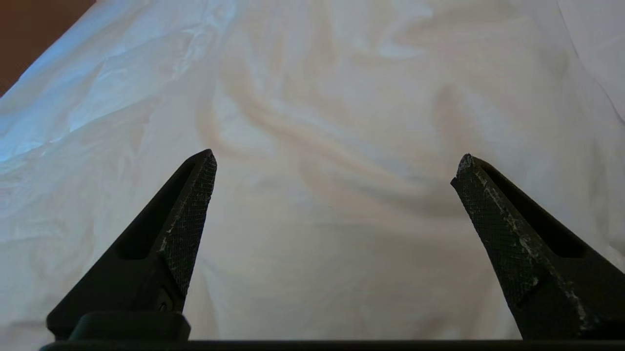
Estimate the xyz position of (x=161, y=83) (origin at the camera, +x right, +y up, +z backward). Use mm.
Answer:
(-287, 179, -594)

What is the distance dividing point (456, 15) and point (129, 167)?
1.478 feet

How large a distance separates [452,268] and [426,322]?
0.04 metres

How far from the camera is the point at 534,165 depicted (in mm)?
195

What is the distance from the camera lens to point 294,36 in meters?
0.36

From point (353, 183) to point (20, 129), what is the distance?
98.4 cm

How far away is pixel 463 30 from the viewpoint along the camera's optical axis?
24.5 centimetres

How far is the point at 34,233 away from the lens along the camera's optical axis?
455 millimetres

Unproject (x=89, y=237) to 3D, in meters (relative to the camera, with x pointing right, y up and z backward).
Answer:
(-0.294, -0.079, -0.409)

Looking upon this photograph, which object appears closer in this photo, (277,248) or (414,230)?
(414,230)

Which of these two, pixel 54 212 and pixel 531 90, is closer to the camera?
pixel 531 90

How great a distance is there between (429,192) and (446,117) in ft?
0.18

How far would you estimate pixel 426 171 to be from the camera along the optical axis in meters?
0.22

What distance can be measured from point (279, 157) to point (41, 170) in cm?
56.6

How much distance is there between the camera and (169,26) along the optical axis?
2.580 ft

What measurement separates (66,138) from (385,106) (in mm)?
675

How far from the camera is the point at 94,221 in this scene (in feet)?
1.38

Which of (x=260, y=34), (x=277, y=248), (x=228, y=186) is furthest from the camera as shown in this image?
(x=260, y=34)

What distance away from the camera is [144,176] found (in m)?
0.42

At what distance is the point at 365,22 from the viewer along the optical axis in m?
0.30

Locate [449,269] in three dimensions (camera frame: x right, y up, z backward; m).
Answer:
(0.088, -0.060, -0.201)

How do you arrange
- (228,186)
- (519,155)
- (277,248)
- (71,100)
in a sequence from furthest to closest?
(71,100), (228,186), (277,248), (519,155)
